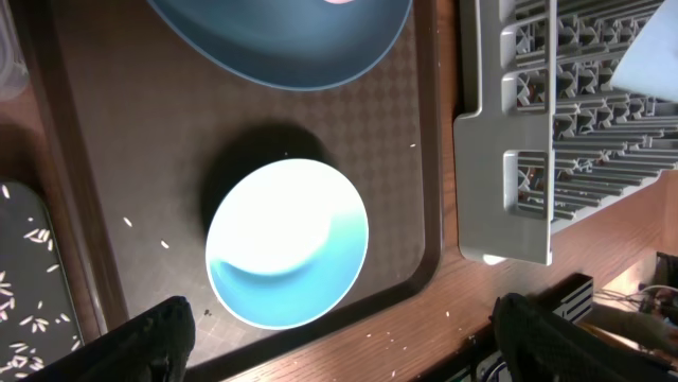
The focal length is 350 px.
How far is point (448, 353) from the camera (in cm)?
42.2
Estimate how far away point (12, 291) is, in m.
0.198
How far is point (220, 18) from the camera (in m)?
0.234
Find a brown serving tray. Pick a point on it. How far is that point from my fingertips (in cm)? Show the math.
Where the fingertips would meet: at (338, 313), depth ~ 9.5 cm
Brown serving tray: at (163, 126), depth ~ 22.7 cm
Ahead = object depth - fingertip depth = 22.7 - 9.5 = 13.2 cm
Right of the fingertips ~ -11.7 cm
Down from the fingertips ~ -7.7 cm
Distance = sqrt(ahead**2 + right**2 + down**2) = sqrt(13.2**2 + (-11.7)**2 + (-7.7)**2) = 19.2 cm
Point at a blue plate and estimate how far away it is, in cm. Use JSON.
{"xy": [288, 228], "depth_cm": 28.3}
